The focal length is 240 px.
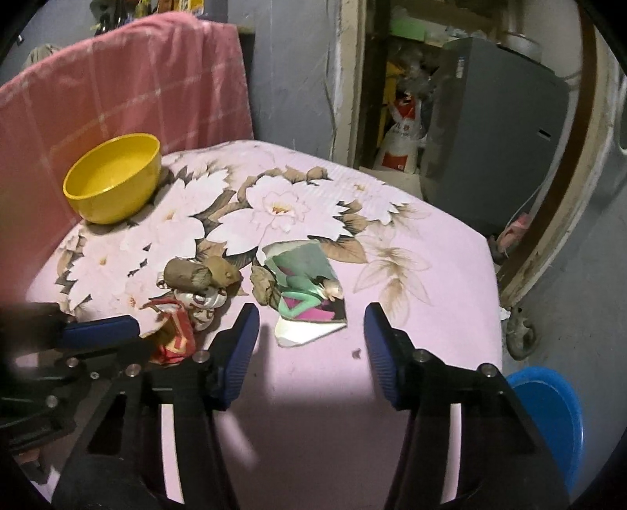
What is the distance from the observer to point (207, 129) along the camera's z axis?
0.407 m

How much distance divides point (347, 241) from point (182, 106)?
14.97 inches

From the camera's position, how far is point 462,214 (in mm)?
917

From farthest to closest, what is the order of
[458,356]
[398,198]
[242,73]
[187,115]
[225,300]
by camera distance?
[242,73], [187,115], [398,198], [225,300], [458,356]

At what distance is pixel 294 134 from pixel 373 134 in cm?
87.9

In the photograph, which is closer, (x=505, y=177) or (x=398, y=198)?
(x=398, y=198)

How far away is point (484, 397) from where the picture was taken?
48mm

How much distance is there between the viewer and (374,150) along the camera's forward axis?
133.8 cm

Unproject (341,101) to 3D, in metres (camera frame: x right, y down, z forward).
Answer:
(0.078, -0.347, 0.484)

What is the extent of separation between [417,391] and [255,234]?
0.499ft

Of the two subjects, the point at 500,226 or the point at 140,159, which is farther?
the point at 500,226

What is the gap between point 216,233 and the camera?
7.45 inches

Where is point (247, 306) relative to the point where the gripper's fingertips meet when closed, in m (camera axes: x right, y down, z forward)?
(-0.031, -0.009, -0.017)

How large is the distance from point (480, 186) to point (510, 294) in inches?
17.68

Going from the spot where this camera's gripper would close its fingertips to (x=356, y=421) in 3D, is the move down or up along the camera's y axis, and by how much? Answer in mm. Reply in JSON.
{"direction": "down", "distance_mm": 46}

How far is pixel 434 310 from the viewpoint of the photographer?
130 millimetres

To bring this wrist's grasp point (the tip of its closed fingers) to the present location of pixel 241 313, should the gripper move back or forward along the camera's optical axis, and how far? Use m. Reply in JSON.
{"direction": "back", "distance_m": 0.023}

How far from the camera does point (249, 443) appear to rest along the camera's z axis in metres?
0.087

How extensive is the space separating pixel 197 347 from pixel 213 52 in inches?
19.00

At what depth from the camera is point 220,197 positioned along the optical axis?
0.213 metres

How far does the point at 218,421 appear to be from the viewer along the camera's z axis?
95mm

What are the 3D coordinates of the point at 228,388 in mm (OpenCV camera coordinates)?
(-27, 46, 67)

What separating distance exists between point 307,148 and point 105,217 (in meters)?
0.515

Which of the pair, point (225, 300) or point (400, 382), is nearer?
point (400, 382)

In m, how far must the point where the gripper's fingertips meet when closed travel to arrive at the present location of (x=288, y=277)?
0.027

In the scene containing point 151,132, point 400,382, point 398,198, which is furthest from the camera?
point 151,132

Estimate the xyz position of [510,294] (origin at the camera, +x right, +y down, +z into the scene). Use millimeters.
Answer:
(745, 164, 645)
